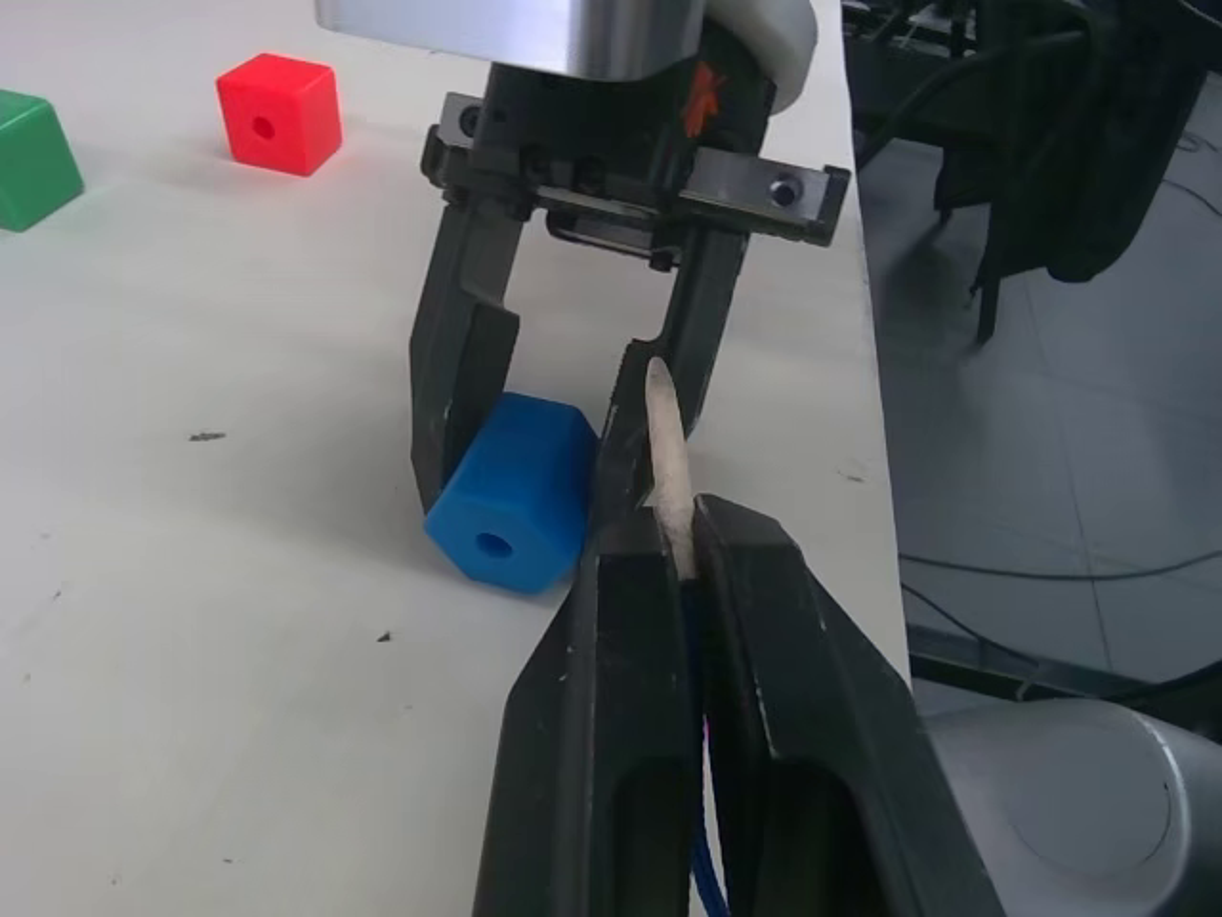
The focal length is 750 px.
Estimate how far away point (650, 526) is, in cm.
8.2
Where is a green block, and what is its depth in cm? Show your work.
Location: (41, 176)
Edge pixels: (42, 100), (42, 218)
Size in pixels = 218 − 100 = 118 px
Actual size ≈ 3.9 cm
Distance = focal length × actual size / size in pixels = 750 × 3.9 / 118 = 24.8 cm
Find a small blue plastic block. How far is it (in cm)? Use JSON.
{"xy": [506, 516], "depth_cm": 15.2}
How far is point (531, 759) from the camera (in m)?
0.061
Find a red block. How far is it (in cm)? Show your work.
Location: (277, 100)
Edge pixels: (272, 54), (286, 170)
Size in pixels = √((286 − 272)² + (170 − 54)²) = 117 px
Actual size ≈ 4.7 cm
Distance = focal length × actual size / size in pixels = 750 × 4.7 / 117 = 30.1 cm
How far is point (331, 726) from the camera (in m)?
0.151
